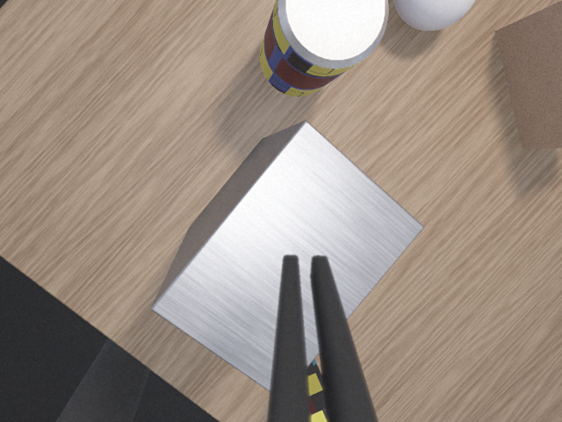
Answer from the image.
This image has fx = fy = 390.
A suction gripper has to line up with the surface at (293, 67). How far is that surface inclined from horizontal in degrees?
90°
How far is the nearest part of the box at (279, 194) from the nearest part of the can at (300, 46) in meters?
0.043 metres
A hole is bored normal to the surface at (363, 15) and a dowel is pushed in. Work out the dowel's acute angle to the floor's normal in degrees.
0°
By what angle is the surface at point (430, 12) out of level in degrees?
62°
